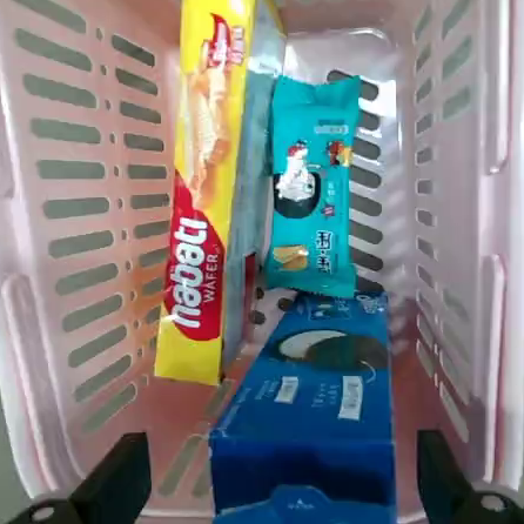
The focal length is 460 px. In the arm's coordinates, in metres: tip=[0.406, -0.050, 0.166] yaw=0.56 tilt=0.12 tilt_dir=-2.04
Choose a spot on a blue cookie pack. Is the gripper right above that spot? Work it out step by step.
Blue cookie pack: at (311, 427)
Where the gripper would land: (288, 433)
Error right in the picture ≈ 0.009 m
Error up in the picture ≈ 0.007 m
Picture right, in the arm's axes = (cos(yaw), sin(yaw)) = (cos(0.56), sin(0.56)) = (0.847, 0.531)
Picture up, in the arm's axes = (-sin(yaw), cos(yaw)) = (-0.531, 0.847)
Move = error right * picture right + error up * picture up = 0.009 * (0.847, 0.531) + 0.007 * (-0.531, 0.847) = (0.004, 0.011) m
Goal = tip + move = (0.406, -0.050) + (0.004, 0.011) = (0.410, -0.039) m
Distance to move = sqrt(0.004^2 + 0.011^2) = 0.012 m
Lined up (within 0.02 m)? 0.012 < 0.02, so yes
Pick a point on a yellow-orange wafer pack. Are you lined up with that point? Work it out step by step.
Yellow-orange wafer pack: at (207, 226)
Where the gripper would land: (288, 433)
Error right in the picture ≈ -0.048 m
Error up in the picture ≈ 0.065 m
Picture right, in the arm's axes = (cos(yaw), sin(yaw)) = (cos(0.56), sin(0.56)) = (0.847, 0.531)
Picture up, in the arm's axes = (-sin(yaw), cos(yaw)) = (-0.531, 0.847)
Move = error right * picture right + error up * picture up = -0.048 * (0.847, 0.531) + 0.065 * (-0.531, 0.847) = (-0.075, 0.030) m
Goal = tip + move = (0.406, -0.050) + (-0.075, 0.030) = (0.331, -0.020) m
Distance to move = sqrt((-0.075)^2 + 0.030^2) = 0.081 m
Lined up (within 0.02 m)? 0.081 >= 0.02, so no
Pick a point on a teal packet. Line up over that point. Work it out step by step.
Teal packet: at (311, 202)
Where the gripper would land: (288, 433)
Error right in the picture ≈ -0.006 m, after correcting for the viewing angle (in raw pixels, the point is right of the landing spot)
Error up in the picture ≈ 0.076 m
Picture right, in the arm's axes = (cos(yaw), sin(yaw)) = (cos(0.56), sin(0.56)) = (0.847, 0.531)
Picture up, in the arm's axes = (-sin(yaw), cos(yaw)) = (-0.531, 0.847)
Move = error right * picture right + error up * picture up = -0.006 * (0.847, 0.531) + 0.076 * (-0.531, 0.847) = (-0.045, 0.061) m
Goal = tip + move = (0.406, -0.050) + (-0.045, 0.061) = (0.361, 0.011) m
Distance to move = sqrt((-0.045)^2 + 0.061^2) = 0.076 m
Lined up already (within 0.02 m)? 0.076 >= 0.02, so no
